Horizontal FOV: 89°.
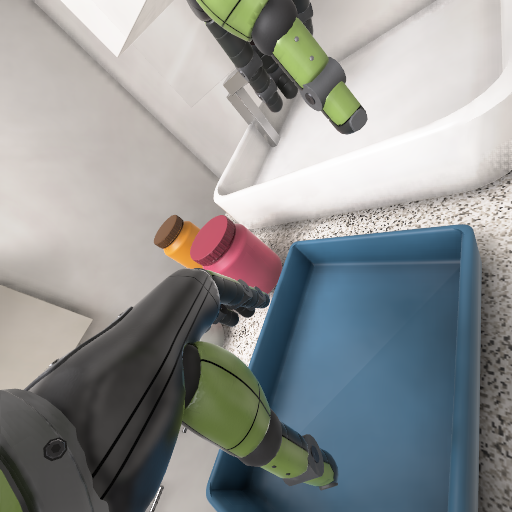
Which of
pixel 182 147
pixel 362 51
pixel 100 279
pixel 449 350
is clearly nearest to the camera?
pixel 449 350

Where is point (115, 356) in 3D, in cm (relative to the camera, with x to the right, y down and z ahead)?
(-4.0, 2.8, 7.3)

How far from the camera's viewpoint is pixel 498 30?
376 millimetres

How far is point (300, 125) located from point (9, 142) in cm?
88.2

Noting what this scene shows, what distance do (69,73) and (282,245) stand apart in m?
1.036

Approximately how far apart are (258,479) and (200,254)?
10.75 inches

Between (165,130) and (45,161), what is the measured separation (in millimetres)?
482

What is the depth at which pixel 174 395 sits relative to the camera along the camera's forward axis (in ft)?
0.249

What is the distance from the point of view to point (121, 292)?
3.250 feet

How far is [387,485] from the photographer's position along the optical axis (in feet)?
0.686

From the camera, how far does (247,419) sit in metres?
0.095

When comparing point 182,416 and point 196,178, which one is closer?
point 182,416

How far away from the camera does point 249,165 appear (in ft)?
2.041

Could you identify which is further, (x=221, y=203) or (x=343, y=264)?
(x=221, y=203)

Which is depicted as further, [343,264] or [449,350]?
[343,264]

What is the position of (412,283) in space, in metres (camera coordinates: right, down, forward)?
(0.170, 0.030, 0.279)

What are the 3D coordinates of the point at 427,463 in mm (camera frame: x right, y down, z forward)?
(134, 162, 201)

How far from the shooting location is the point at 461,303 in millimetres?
197

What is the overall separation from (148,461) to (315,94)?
0.508 feet

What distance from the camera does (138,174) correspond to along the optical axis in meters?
1.053

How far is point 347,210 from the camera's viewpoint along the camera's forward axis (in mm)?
397

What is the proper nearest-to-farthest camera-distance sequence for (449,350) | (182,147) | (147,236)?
(449,350), (147,236), (182,147)

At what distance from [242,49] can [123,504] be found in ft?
0.783
